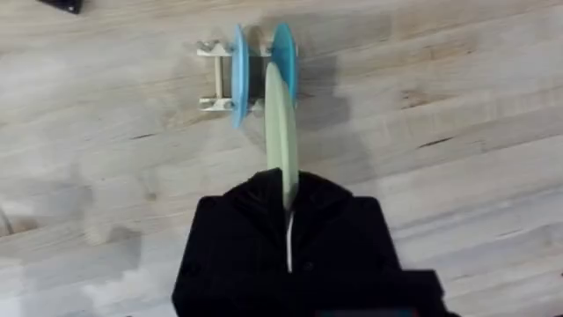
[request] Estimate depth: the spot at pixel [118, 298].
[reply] Somewhere near 474 mm.
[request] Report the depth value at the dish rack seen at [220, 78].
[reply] The dish rack seen at [220, 78] sits about 414 mm away.
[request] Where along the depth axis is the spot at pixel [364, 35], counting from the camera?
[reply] Maybe 426 mm.
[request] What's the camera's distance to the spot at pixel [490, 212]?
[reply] 492 mm or so.
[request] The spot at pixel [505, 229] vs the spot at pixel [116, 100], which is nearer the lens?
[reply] That would be the spot at pixel [116, 100].
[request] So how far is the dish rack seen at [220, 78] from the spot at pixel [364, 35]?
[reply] I get 198 mm.
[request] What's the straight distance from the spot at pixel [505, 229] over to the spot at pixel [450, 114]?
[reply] About 209 mm, straight-line.
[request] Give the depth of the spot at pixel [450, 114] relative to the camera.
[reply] 456 mm, roughly.
